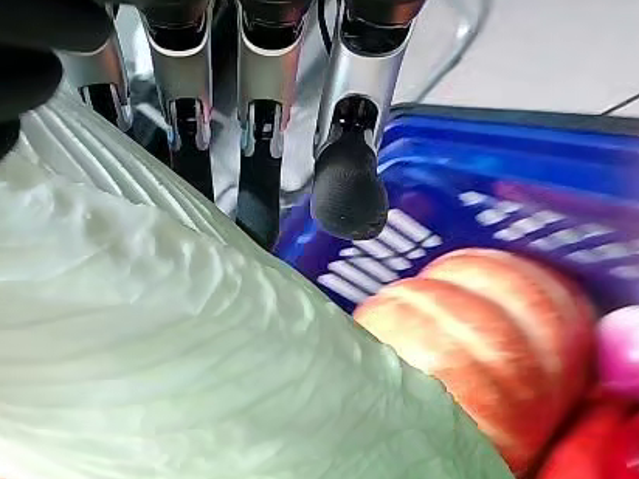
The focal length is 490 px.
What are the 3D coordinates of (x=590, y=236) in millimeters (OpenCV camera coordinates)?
(169, 0, 358)

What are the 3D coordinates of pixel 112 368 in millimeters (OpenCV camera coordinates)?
(-41, 26, 93)

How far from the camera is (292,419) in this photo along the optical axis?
117 mm

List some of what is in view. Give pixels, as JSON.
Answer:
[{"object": "orange pumpkin", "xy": [489, 334]}]

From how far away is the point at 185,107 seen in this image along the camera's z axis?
0.141 m

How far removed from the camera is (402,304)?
381mm

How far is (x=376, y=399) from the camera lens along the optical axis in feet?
0.445

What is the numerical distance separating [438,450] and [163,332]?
0.097 m

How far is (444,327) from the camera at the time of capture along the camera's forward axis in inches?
14.27

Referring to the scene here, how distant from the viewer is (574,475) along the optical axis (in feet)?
1.157

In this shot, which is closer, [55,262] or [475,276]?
[55,262]

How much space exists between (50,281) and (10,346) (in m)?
0.014

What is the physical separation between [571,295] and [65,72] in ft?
1.211

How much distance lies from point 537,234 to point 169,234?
1.099ft

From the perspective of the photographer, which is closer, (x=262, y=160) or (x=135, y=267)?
(x=135, y=267)

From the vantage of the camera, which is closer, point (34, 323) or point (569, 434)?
point (34, 323)

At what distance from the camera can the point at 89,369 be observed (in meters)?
0.091

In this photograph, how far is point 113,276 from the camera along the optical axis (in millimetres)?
92
